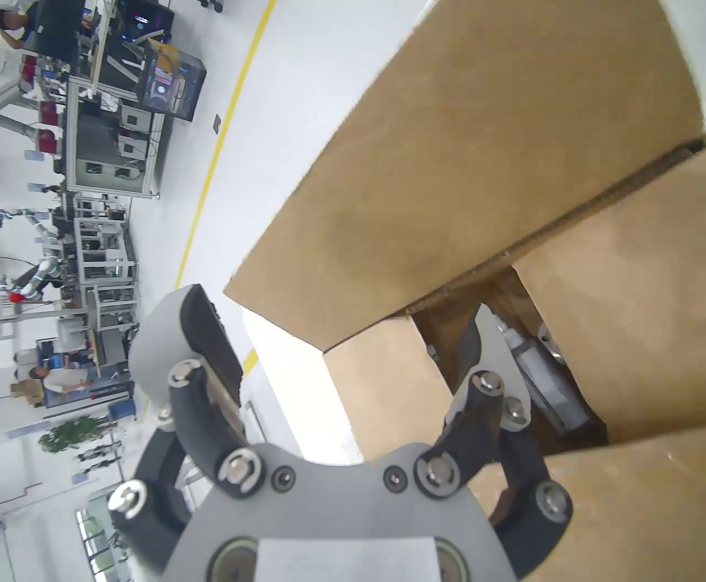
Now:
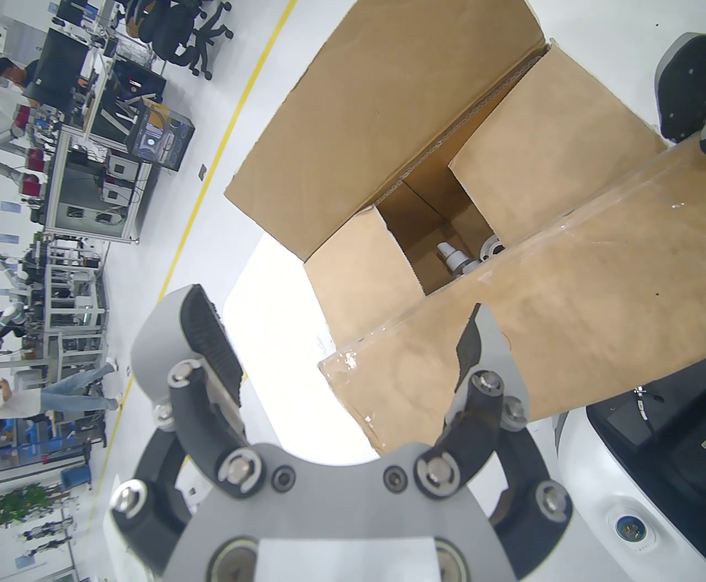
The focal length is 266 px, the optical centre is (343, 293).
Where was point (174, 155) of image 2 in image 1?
[187, 103]
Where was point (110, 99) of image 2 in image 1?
[115, 42]
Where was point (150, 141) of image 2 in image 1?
[160, 88]
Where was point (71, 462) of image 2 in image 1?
[117, 396]
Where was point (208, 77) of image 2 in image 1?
[218, 9]
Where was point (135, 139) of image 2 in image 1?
[145, 87]
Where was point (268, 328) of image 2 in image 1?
[287, 343]
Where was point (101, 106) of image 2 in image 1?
[106, 52]
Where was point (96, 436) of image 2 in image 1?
hidden
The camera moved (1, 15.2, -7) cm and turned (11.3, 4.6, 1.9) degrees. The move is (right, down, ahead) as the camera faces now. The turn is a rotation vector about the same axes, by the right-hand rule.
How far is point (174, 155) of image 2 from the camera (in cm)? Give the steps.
Same point in image 1: (187, 103)
Lens distortion: too large to triangulate
Depth by eye ~ 241.2 cm
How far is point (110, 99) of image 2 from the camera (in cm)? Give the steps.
Same point in image 1: (115, 42)
Lens distortion: too large to triangulate
Depth by eye ~ 224.0 cm
